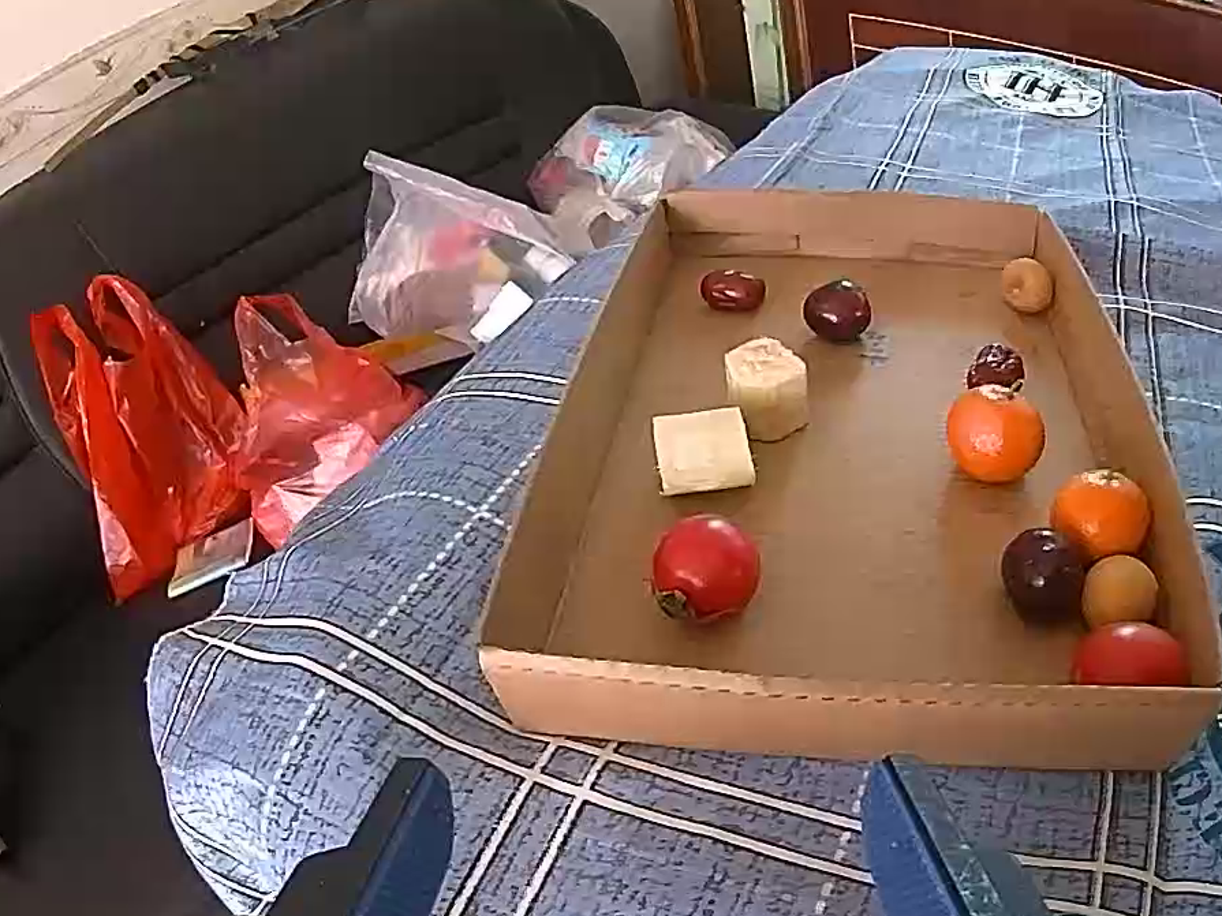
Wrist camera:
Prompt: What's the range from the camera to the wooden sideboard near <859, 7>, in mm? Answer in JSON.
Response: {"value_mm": 1032}

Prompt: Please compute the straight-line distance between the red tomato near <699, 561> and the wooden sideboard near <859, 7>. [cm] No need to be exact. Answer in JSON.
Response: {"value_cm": 117}

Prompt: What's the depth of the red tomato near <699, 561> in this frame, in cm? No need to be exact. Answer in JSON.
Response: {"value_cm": 24}

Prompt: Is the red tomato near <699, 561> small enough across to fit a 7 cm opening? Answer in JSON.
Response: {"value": true}

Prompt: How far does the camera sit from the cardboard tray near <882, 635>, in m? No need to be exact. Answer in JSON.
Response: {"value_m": 0.25}

